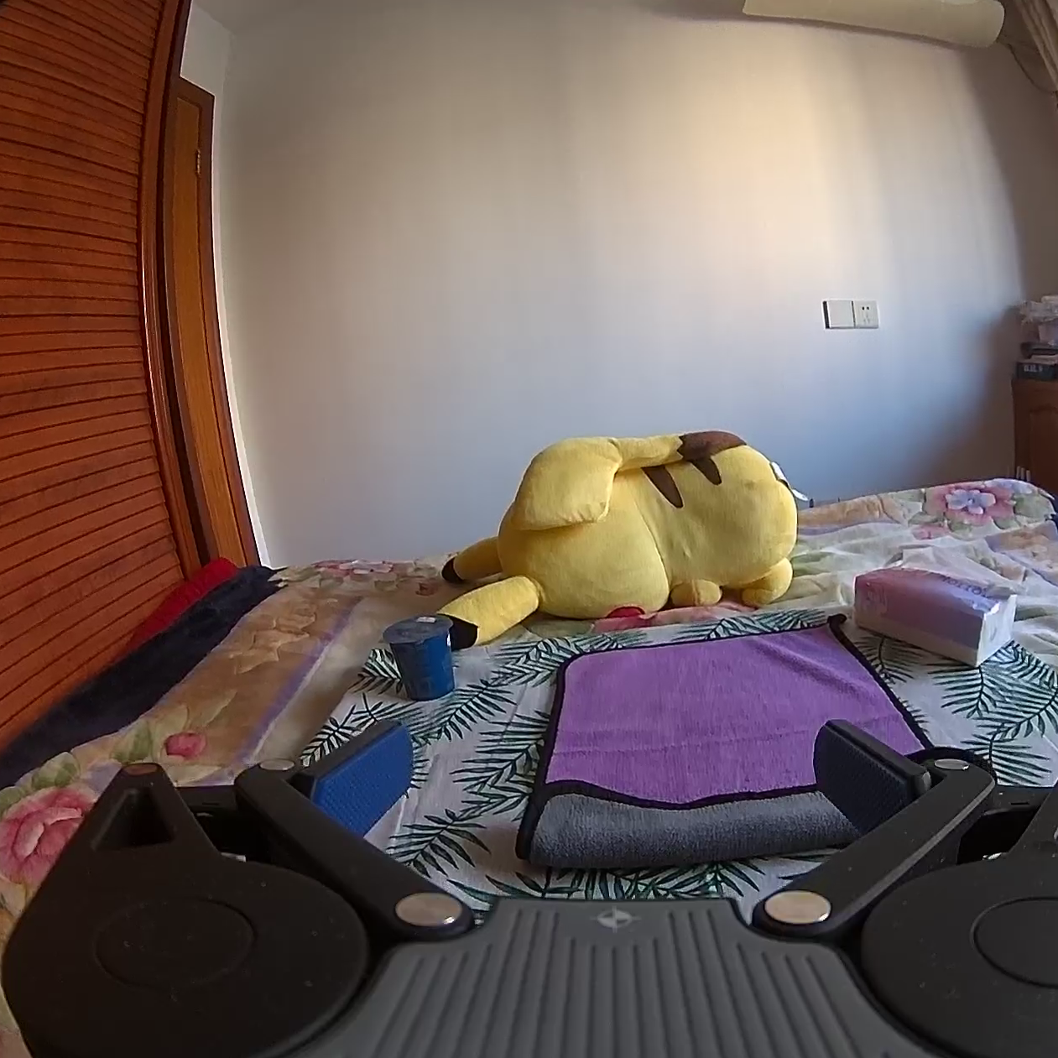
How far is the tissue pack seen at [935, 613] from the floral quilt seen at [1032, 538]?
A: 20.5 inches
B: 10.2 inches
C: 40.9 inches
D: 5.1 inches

A

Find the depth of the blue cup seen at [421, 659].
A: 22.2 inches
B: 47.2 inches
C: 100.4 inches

A

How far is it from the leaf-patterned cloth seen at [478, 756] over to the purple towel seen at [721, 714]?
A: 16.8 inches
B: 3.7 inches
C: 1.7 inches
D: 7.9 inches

D

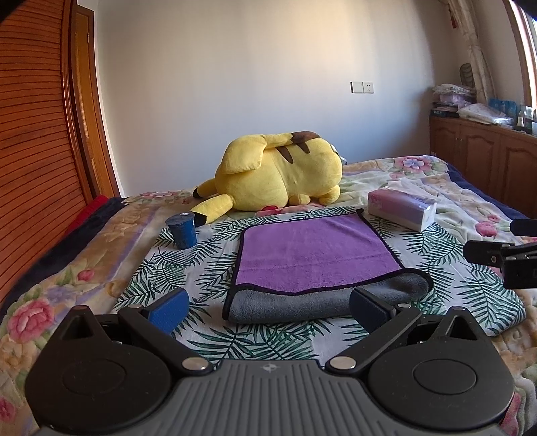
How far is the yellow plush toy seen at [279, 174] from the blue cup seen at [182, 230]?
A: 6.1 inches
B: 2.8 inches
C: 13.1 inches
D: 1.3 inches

C

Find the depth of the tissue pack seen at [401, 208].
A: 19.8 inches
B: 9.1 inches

A

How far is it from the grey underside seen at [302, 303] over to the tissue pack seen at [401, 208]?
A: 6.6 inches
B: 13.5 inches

B

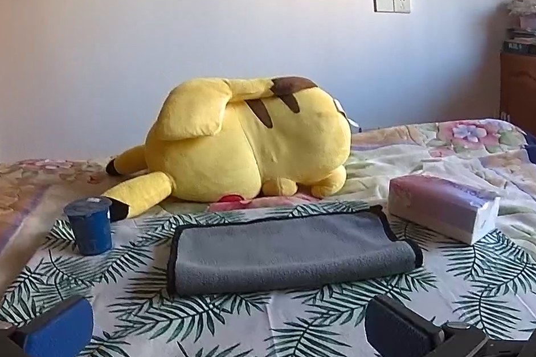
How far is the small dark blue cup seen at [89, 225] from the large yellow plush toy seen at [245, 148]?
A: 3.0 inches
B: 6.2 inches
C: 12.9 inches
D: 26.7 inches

C

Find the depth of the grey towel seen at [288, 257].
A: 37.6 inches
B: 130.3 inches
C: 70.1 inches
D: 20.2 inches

D

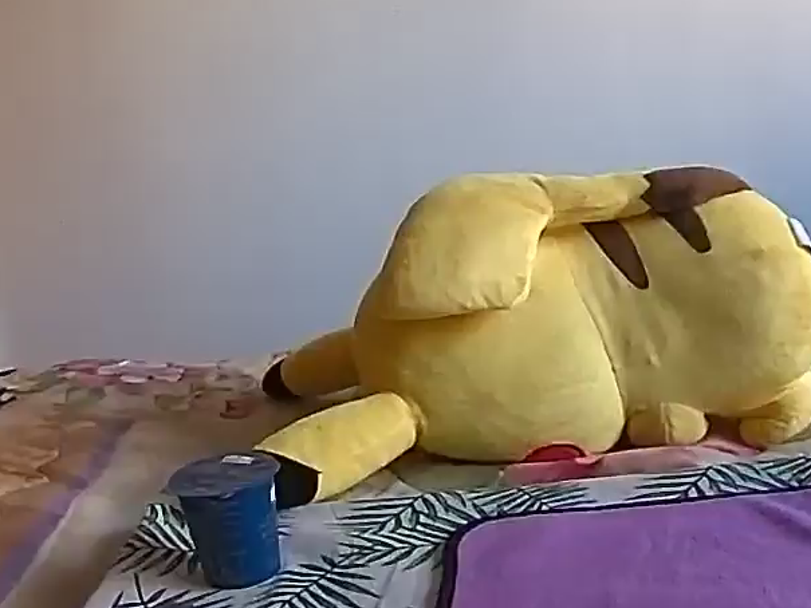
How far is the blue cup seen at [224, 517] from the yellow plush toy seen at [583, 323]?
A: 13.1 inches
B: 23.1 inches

A

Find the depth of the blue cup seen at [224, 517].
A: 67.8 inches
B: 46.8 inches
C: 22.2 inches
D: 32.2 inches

C

